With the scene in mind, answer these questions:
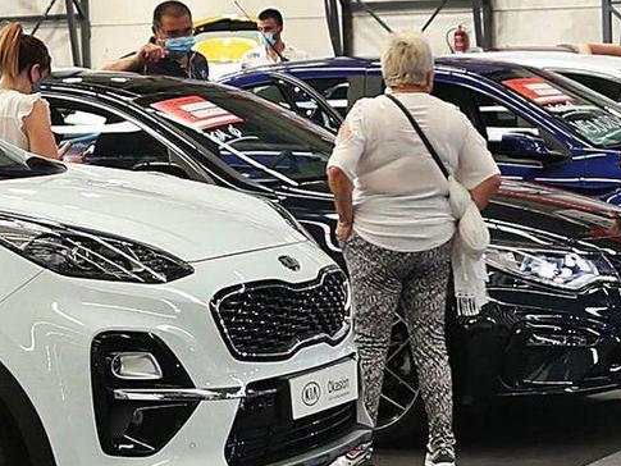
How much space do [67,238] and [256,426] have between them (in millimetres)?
733

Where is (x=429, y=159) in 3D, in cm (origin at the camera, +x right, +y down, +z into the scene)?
(42, -26, 644)

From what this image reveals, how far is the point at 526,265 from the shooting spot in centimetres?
691

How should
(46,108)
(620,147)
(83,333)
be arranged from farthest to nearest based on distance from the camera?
(620,147), (46,108), (83,333)

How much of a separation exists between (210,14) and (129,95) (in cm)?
1760

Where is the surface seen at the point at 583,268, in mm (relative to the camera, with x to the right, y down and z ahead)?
(1052, 136, 6977)

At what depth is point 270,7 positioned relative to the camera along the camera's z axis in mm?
24572

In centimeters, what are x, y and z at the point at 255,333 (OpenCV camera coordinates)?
(-15, 28, 505)

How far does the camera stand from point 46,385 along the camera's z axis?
4.79 metres

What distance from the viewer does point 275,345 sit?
5.09 m

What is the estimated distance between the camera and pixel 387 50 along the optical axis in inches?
260

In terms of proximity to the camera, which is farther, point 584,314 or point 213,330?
point 584,314

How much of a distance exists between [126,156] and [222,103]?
0.56 metres

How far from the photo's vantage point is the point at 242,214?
5.53 meters

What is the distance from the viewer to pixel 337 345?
540 centimetres

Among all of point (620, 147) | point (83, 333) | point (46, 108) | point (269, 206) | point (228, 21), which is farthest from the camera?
point (228, 21)

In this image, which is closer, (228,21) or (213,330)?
(213,330)

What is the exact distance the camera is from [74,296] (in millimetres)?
4837

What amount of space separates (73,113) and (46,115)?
33 cm

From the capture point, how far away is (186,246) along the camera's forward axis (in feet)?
16.6

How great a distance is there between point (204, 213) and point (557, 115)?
419cm

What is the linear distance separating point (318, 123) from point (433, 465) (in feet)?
9.70

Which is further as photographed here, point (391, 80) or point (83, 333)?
point (391, 80)
